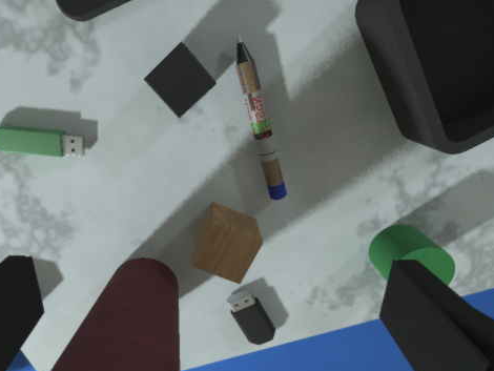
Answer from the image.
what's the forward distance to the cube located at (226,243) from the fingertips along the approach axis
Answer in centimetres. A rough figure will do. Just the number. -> 8
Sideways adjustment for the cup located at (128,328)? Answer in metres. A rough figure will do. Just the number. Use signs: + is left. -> +0.04
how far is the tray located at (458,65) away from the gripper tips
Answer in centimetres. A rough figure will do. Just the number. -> 19
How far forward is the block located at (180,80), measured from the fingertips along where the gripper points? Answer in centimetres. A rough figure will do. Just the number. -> 9
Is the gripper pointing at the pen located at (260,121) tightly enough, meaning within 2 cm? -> no
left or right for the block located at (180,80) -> left
